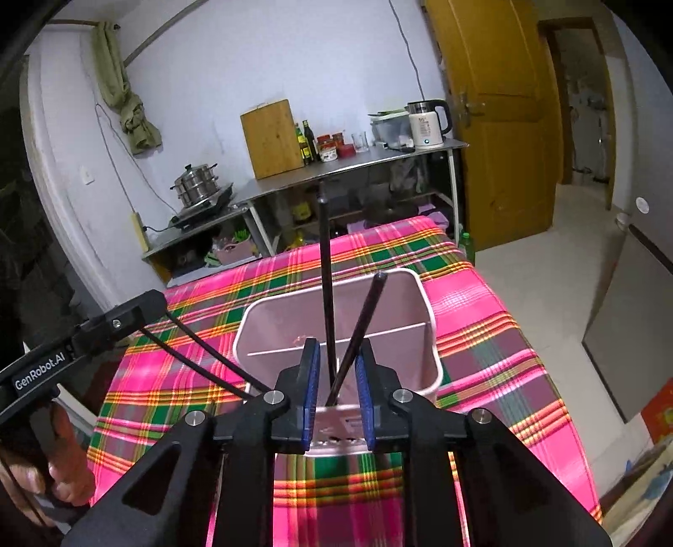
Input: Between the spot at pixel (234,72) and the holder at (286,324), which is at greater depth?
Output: the spot at pixel (234,72)
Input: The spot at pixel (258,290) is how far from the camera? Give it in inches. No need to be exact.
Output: 20 in
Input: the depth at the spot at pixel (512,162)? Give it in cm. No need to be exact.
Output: 114 cm
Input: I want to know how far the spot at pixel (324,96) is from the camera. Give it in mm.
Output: 1241 mm
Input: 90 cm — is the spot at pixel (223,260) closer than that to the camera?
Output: no
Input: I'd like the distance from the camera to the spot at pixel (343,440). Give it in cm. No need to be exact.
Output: 21 cm
